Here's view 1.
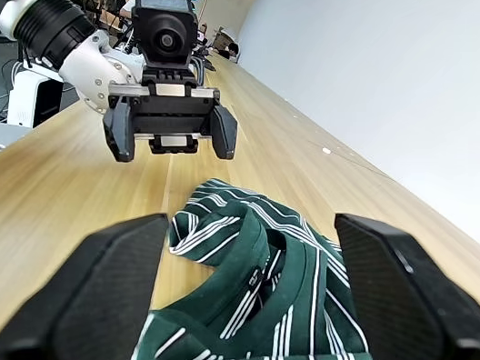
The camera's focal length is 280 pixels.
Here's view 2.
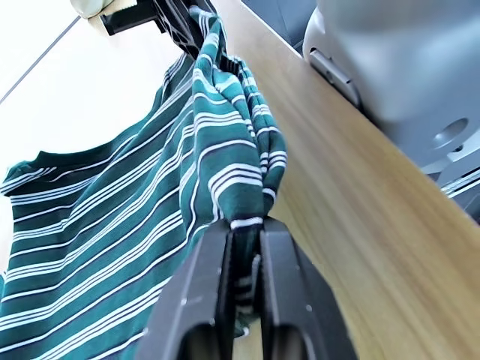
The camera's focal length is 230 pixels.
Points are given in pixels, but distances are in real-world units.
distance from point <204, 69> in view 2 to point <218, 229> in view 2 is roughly 4 in
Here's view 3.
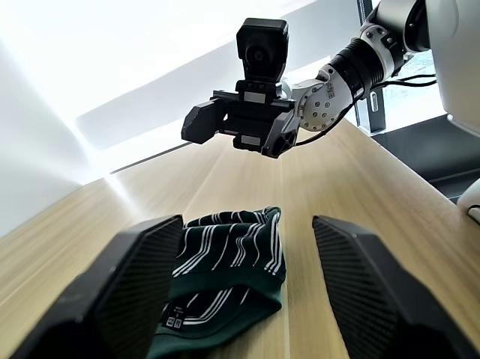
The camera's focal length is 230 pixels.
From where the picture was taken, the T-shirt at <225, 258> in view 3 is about 8 in away.
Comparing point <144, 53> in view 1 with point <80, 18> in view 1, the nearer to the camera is point <144, 53> in view 1.
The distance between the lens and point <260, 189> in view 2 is 3 in.
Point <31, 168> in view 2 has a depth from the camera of 9 in.
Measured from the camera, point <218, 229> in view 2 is 3 in away.
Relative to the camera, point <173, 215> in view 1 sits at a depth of 11 in.
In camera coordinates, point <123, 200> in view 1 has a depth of 11 in.
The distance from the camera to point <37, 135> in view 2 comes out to 15 in.
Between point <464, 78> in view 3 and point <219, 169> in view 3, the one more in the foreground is point <464, 78> in view 3.
